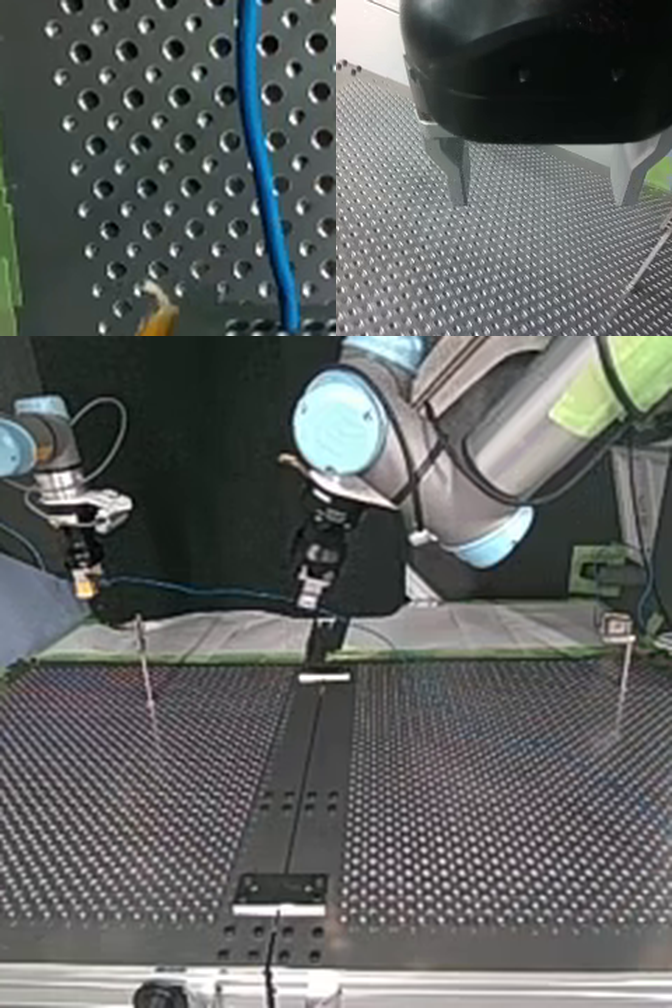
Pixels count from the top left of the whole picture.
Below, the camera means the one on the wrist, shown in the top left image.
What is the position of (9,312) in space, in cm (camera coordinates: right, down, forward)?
(-7.6, 7.0, 41.7)

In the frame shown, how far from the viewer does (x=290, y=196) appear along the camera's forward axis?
0.359 m

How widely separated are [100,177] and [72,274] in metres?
0.052

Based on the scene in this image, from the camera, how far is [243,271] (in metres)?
0.379

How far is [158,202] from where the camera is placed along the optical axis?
37.7cm

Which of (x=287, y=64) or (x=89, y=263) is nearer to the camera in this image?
(x=287, y=64)

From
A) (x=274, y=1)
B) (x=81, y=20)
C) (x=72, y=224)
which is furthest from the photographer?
(x=72, y=224)

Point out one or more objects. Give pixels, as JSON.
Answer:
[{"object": "cable", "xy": [252, 98]}]

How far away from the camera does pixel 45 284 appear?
40.7 cm

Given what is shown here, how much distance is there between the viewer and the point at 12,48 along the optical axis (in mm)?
373

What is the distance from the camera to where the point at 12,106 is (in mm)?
382

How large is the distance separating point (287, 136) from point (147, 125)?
0.202ft

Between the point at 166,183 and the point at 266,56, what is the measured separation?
0.240 feet

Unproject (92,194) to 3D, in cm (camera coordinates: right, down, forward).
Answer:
(-3.4, 1.2, 38.5)

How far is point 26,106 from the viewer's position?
380mm

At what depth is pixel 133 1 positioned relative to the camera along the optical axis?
35.2 cm

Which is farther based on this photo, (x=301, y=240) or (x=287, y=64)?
(x=301, y=240)

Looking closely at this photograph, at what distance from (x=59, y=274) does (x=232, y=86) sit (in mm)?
125
